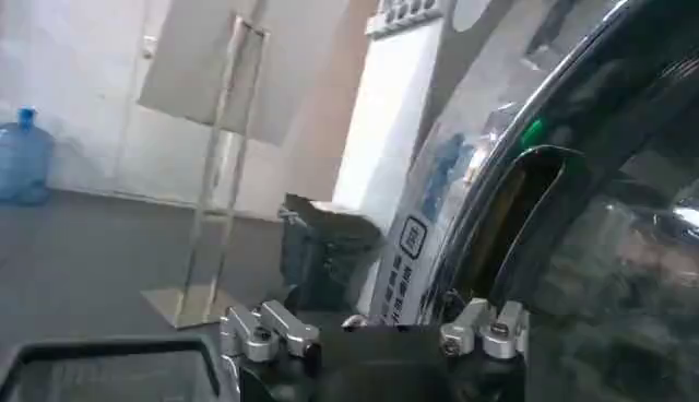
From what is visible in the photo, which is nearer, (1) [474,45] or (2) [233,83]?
(1) [474,45]

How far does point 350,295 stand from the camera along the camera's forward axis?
174.4 cm

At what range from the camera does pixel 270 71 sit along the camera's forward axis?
1.337 meters

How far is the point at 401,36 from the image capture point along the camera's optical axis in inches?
65.54

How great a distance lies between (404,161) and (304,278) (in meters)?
0.686

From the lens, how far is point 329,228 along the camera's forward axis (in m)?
1.553

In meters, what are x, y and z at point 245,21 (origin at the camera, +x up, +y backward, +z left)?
(0.634, -1.222, 0.370)

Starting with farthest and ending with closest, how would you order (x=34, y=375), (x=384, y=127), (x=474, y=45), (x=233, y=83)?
(x=384, y=127) > (x=233, y=83) > (x=34, y=375) > (x=474, y=45)

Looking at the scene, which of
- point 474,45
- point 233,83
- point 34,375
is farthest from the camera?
point 233,83

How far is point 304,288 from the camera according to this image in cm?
158.6

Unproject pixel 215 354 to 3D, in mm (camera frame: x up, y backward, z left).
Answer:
(-276, -680, 261)

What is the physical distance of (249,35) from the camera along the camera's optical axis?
1245mm

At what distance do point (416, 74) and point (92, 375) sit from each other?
151.1 cm

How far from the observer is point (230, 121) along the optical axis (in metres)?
1.320

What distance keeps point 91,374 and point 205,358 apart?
7.21 inches

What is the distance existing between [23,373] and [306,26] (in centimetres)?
126.4

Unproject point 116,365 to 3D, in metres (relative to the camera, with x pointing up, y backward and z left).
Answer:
(-0.280, -0.638, 0.424)

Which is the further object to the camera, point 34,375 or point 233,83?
point 233,83

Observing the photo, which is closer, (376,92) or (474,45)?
(474,45)

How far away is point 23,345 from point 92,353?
3.77 inches

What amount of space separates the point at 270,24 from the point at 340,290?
1129 mm

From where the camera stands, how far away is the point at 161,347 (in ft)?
2.247

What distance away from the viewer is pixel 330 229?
1.552m
